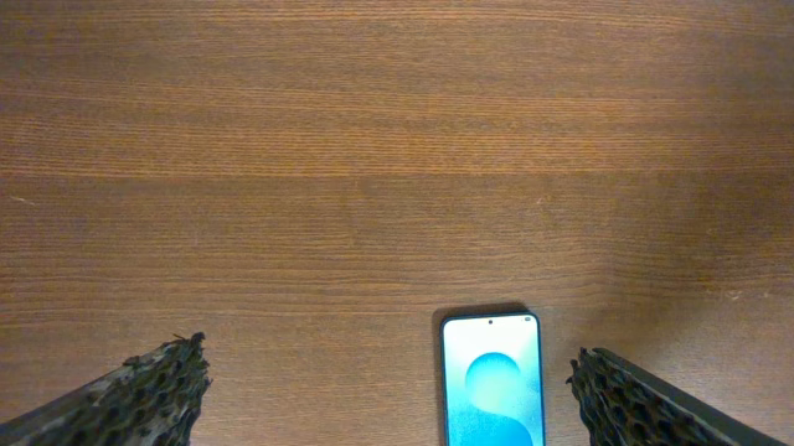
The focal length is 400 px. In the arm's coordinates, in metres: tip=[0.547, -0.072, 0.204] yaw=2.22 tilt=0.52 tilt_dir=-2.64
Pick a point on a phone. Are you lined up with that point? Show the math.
Phone: pixel (489, 342)
Where the gripper would land: (372, 284)
Error right in the image: about 0.087 m
Error up in the image: about -0.042 m
Image right, in the arm's axes = (cos(yaw), sin(yaw)) = (cos(2.22), sin(2.22)) = (-0.605, 0.797)
Image up, in the arm's axes = (-sin(yaw), cos(yaw)) = (-0.797, -0.605)
Move = error right * image right + error up * image up = 0.087 * (-0.605, 0.797) + (-0.042) * (-0.797, -0.605) = (-0.019, 0.095) m
Goal = tip + move = (0.547, -0.072) + (-0.019, 0.095) = (0.528, 0.023) m
Length of the move = sqrt((-0.019)^2 + 0.095^2) = 0.097 m
Lined up (within 0.02 m)? 0.097 >= 0.02, so no
